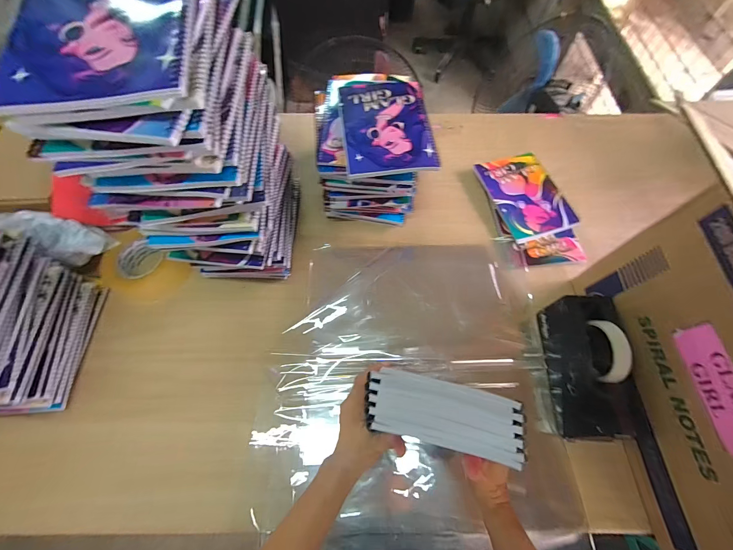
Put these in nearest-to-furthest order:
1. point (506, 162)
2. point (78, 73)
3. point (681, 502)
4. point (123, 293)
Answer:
1. point (78, 73)
2. point (681, 502)
3. point (123, 293)
4. point (506, 162)

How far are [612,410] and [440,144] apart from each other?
61.1cm

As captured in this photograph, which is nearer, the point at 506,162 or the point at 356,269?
the point at 356,269

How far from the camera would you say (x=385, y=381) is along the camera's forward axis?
327 millimetres

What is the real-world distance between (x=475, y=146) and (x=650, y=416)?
0.614m

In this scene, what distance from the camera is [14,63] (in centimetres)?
25.0

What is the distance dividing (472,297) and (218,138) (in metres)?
0.477

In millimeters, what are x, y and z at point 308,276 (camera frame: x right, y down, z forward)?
(-111, 3, 599)

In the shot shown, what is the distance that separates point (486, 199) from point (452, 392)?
0.484 metres

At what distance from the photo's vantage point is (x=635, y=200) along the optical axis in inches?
28.06

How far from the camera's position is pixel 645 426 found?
0.447 m

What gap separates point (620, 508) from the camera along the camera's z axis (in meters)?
0.467

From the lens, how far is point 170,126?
9.86 inches

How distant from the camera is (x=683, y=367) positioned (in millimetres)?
392

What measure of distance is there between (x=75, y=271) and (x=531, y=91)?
1302 millimetres

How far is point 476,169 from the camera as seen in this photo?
2.292ft

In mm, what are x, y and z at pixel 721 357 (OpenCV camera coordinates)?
(399, 92, 353)

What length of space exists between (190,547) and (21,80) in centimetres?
164.0

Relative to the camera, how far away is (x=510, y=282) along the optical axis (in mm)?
588

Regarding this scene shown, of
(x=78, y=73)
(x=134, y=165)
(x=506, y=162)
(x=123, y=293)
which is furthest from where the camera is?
(x=506, y=162)

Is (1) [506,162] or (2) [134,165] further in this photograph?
(1) [506,162]

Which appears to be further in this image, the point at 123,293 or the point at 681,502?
the point at 123,293

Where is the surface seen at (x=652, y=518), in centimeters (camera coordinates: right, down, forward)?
(40.2, 34.2, 44.1)
